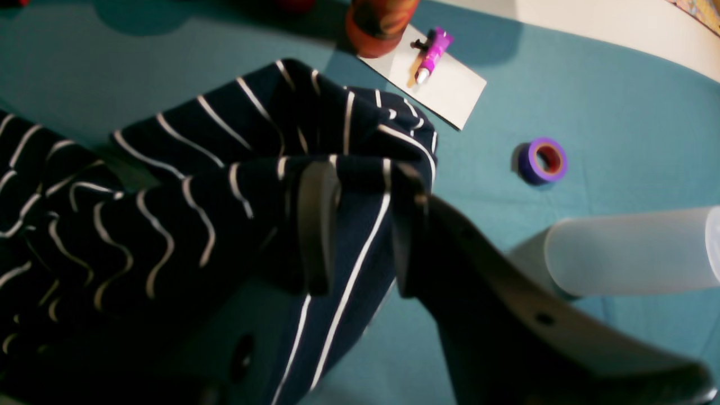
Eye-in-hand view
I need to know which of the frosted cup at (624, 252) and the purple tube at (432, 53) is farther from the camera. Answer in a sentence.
Checking the frosted cup at (624, 252) against the purple tube at (432, 53), the farther from the camera turns out to be the purple tube.
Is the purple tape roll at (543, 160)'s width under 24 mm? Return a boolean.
false
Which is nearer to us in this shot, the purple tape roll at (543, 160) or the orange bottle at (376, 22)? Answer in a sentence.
Between the purple tape roll at (543, 160) and the orange bottle at (376, 22), the lens is nearest to the orange bottle.
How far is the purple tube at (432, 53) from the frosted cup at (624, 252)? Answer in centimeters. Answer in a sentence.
The segment joining the purple tube at (432, 53) and the frosted cup at (624, 252) has a length of 26.6 cm.
